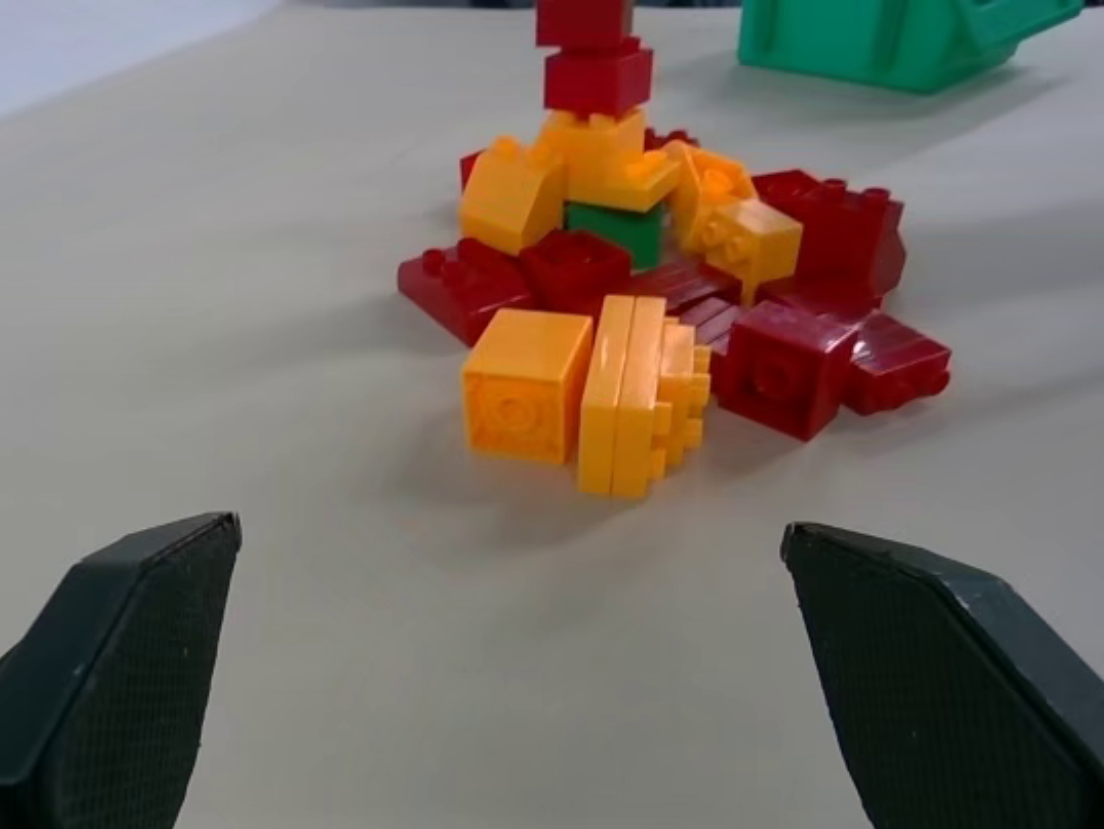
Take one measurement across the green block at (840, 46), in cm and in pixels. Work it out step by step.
Physical size ≈ 15.9 cm
Edges: (739, 46), (1016, 46)
Size in the image = 1016 - 739 = 277 px
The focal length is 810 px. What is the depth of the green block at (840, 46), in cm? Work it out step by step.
Depth = focal length × physical size / size in the image = 810 × 15.9 / 277 = 46.5 cm
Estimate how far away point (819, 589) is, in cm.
9.5
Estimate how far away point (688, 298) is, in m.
0.263
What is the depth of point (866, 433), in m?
0.233
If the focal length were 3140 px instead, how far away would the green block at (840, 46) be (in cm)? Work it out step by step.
Depth = focal length × physical size / size in the image = 3140 × 15.9 / 277 = 180.2 cm
